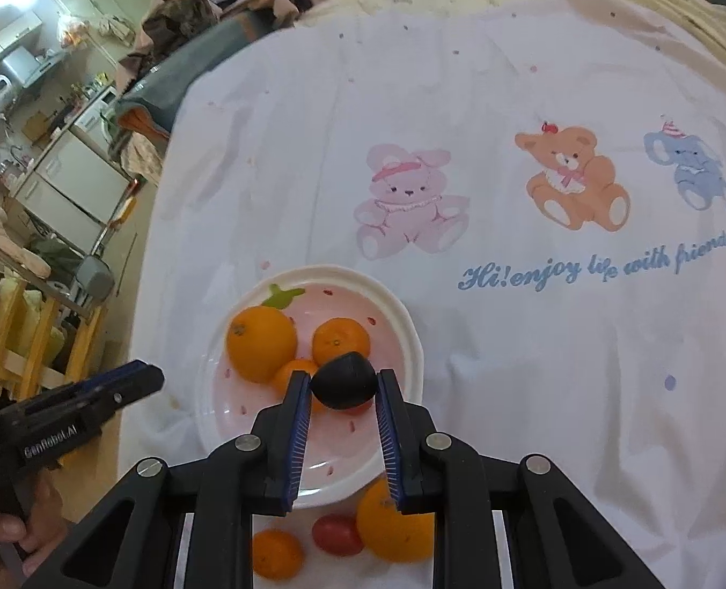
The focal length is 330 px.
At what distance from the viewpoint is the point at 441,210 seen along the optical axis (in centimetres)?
28.4

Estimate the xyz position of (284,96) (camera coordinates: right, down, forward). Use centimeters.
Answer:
(-12.5, -32.8, 46.5)

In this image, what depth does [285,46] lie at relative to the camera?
1.720ft

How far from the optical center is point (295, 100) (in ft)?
1.471

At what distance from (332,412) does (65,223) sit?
2465mm

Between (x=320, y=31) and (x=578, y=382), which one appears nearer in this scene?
(x=578, y=382)

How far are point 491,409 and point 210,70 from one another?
2.258 feet

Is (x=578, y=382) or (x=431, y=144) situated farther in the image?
(x=431, y=144)

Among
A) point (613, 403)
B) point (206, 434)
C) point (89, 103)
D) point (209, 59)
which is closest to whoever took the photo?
point (613, 403)

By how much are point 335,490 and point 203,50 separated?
0.726 metres

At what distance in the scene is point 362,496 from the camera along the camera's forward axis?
0.655 feet

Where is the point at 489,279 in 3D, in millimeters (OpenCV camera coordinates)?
(95, -11, 236)

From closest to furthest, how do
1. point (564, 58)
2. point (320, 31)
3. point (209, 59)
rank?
point (564, 58), point (209, 59), point (320, 31)

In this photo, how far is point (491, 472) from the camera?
0.071 metres

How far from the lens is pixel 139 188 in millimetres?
2007

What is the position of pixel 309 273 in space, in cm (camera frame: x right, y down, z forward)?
(-4.6, -1.9, 28.4)

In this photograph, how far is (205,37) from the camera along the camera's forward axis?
18.59 inches

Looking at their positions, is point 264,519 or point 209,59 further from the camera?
point 209,59

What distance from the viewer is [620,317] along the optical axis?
18.3 centimetres

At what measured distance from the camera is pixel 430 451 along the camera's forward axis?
75 millimetres

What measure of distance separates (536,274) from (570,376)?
0.080m

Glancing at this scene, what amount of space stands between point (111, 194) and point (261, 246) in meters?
2.517

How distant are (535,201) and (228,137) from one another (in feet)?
1.343
